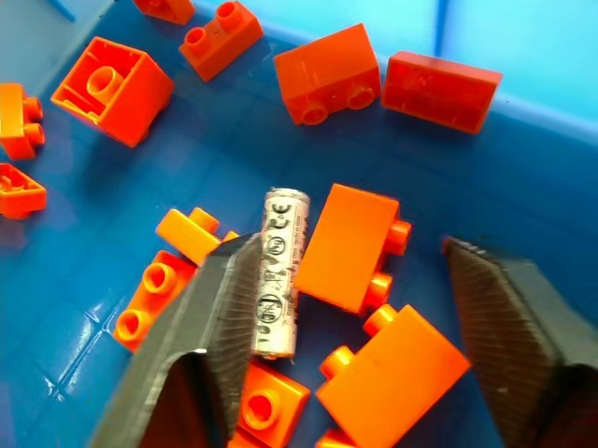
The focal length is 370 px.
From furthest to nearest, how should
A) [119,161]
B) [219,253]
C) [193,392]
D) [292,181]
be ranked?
1. [119,161]
2. [292,181]
3. [219,253]
4. [193,392]

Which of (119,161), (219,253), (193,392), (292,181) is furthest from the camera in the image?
(119,161)

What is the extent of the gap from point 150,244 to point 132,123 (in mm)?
48

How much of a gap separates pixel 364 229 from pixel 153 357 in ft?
0.204

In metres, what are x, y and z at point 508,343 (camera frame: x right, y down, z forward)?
(0.039, 0.022, 0.067)

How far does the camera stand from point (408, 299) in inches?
4.14

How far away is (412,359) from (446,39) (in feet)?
0.344

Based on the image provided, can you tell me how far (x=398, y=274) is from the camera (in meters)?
0.108

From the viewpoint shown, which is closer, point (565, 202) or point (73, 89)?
point (565, 202)

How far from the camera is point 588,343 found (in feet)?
0.191

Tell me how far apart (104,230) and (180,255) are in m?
0.039

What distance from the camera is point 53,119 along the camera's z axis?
17.2 cm

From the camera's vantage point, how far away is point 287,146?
0.131m

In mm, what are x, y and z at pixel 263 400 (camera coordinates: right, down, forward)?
(-8, 48, 98)

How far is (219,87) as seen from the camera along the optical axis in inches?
5.87

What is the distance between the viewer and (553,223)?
0.099 meters

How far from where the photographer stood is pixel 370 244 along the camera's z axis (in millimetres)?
99

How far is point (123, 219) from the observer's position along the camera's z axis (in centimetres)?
14.0

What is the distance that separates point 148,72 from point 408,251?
0.372 ft

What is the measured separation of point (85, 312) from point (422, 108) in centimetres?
13.6

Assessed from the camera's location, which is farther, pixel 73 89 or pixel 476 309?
pixel 73 89

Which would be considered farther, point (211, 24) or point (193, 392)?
point (211, 24)

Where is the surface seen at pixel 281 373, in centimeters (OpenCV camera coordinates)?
(-0.4, 4.4, 10.6)
